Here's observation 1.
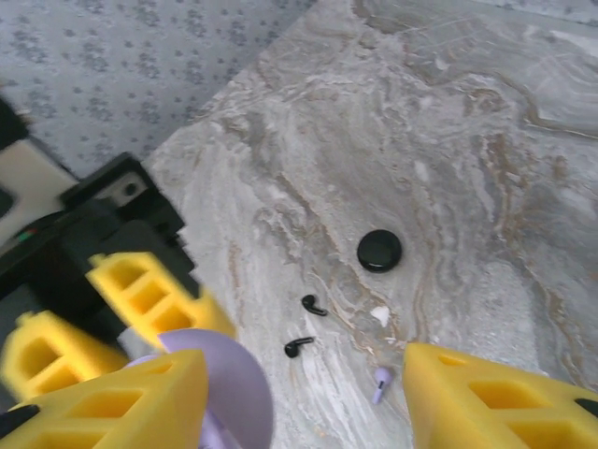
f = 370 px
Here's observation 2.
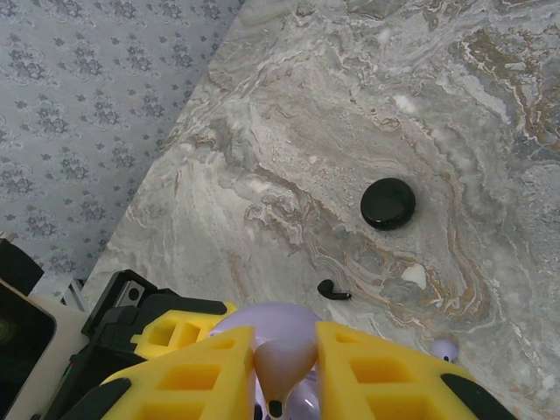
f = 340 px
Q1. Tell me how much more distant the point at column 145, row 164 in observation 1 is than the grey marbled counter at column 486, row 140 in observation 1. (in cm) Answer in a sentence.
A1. The depth gap between the grey marbled counter at column 486, row 140 in observation 1 and the farther point at column 145, row 164 in observation 1 is 25.4 cm.

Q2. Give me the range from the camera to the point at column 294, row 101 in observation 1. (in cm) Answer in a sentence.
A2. The photo places the point at column 294, row 101 in observation 1 at a depth of 59.0 cm.

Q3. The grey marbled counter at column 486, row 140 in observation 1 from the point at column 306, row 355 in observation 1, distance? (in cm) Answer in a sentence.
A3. Taking depth into account, the grey marbled counter at column 486, row 140 in observation 1 and the point at column 306, row 355 in observation 1 are 31.7 cm apart.

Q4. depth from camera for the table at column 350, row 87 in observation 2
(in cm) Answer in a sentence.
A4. Looking through the camera, the table at column 350, row 87 in observation 2 is about 40.7 cm away.

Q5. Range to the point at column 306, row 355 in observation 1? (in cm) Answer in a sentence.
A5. From where the picture was taken, the point at column 306, row 355 in observation 1 is about 38.5 cm away.

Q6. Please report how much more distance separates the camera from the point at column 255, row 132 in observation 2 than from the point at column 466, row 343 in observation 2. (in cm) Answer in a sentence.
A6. Relative to the point at column 466, row 343 in observation 2, the point at column 255, row 132 in observation 2 is further back by 24.1 cm.

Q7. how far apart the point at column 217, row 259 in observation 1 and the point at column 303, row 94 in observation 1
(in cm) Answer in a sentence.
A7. As the crow flies, the point at column 217, row 259 in observation 1 to the point at column 303, row 94 in observation 1 is 29.7 cm.

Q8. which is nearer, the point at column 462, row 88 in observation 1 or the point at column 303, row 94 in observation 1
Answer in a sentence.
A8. In the depth comparison of the point at column 462, row 88 in observation 1 and the point at column 303, row 94 in observation 1, the closer one is the point at column 462, row 88 in observation 1.

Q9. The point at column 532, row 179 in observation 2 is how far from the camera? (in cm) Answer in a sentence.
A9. The point at column 532, row 179 in observation 2 has a depth from the camera of 25.7 cm.

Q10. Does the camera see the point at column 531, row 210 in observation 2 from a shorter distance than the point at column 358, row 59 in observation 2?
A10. yes

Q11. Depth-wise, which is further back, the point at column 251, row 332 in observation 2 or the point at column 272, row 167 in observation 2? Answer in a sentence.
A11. Between the point at column 251, row 332 in observation 2 and the point at column 272, row 167 in observation 2, the more distant from the lens is the point at column 272, row 167 in observation 2.

